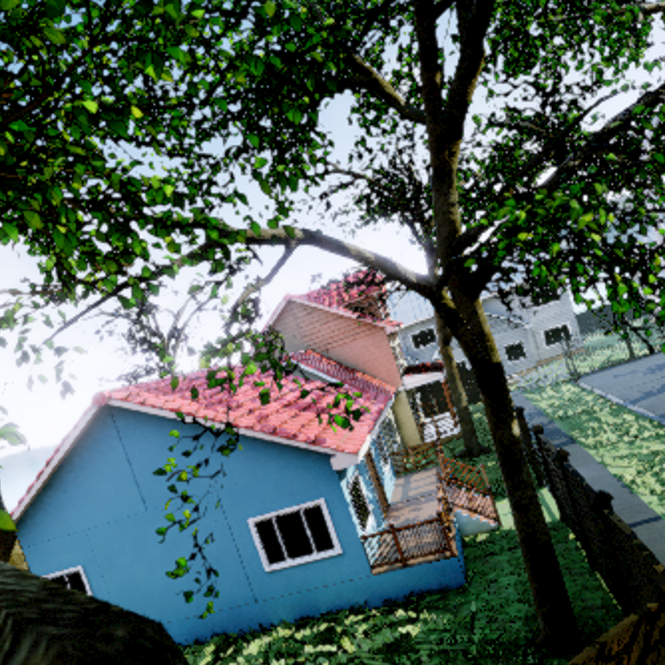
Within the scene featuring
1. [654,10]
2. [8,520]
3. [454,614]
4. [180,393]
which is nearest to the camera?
[8,520]

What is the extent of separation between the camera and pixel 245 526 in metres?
15.0

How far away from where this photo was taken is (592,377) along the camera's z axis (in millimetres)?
39619

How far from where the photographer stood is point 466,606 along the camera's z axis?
13.2 meters

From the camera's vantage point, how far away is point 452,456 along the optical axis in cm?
2856

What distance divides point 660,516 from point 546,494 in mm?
4276

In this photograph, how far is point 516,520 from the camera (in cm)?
1093

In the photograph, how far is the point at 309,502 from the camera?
580 inches

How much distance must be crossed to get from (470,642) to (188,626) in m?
7.52

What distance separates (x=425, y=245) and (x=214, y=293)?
2239 centimetres

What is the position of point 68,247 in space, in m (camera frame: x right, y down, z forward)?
(-2.05, -0.63, 4.88)

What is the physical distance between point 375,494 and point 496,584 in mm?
5262

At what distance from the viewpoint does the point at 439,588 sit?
14332 millimetres

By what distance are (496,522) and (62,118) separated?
16.4 m

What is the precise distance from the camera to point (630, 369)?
3815cm

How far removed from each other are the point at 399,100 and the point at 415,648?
33.3ft

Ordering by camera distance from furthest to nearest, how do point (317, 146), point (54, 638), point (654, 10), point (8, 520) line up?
1. point (654, 10)
2. point (317, 146)
3. point (8, 520)
4. point (54, 638)

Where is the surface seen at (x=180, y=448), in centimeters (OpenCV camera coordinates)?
(-380, 292, 1522)

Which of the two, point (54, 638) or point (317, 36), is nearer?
point (54, 638)

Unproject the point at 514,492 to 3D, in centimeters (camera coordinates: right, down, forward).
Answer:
(302, 277, 1092)

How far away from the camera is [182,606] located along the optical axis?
15283mm

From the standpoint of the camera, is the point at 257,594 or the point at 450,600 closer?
the point at 450,600

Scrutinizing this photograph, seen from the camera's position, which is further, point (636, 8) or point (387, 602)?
point (636, 8)
